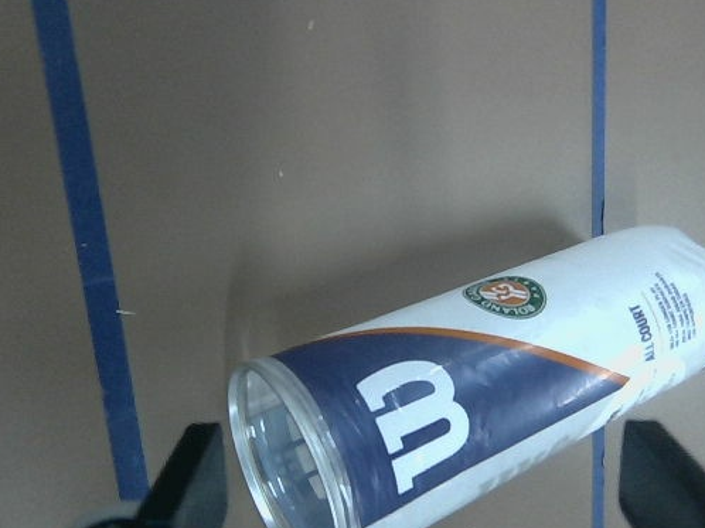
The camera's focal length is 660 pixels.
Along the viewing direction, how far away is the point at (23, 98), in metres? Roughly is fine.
I'd estimate 0.20 metres.

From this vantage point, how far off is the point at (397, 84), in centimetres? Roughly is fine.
That's 26 centimetres.

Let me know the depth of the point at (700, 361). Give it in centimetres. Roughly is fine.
Approximately 27 centimetres.

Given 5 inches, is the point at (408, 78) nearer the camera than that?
nope

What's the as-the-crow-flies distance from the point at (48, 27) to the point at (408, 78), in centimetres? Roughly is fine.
Around 13 centimetres.

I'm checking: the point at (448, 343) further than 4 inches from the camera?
yep

